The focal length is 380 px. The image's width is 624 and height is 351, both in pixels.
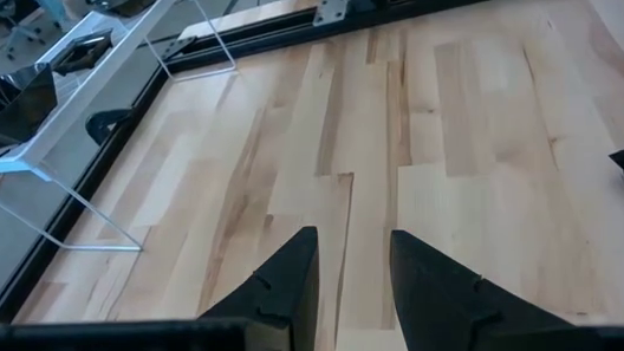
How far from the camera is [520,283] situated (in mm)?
263

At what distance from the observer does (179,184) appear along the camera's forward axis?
1.543ft

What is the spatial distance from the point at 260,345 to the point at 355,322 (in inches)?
10.29

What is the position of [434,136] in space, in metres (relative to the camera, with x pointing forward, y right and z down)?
(0.382, 0.123, -0.039)

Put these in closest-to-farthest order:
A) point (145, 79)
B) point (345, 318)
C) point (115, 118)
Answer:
point (345, 318) → point (115, 118) → point (145, 79)

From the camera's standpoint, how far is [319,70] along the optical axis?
1.754ft

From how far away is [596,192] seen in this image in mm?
286

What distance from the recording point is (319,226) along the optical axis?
35.7 cm

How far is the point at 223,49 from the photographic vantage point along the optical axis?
64.1cm

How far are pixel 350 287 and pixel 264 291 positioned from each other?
24.9 centimetres

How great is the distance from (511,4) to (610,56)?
6.21 inches

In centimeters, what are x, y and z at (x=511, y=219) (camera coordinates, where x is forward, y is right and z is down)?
(29.7, 15.7, 3.5)

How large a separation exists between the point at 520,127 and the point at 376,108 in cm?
15.4

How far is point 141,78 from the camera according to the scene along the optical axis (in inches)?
26.74

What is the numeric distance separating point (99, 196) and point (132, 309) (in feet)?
0.678

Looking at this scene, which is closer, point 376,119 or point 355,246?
point 355,246

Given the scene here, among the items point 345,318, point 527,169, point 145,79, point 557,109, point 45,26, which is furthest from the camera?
point 45,26

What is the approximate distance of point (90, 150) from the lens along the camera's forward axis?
1.972 ft

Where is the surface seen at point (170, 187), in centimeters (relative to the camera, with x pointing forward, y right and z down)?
(47.2, -17.2, 1.5)

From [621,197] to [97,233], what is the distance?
52.4cm

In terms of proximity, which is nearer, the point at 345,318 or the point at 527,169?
the point at 345,318

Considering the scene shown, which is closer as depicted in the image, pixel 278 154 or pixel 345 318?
pixel 345 318

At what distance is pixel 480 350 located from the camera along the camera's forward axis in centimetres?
5.8
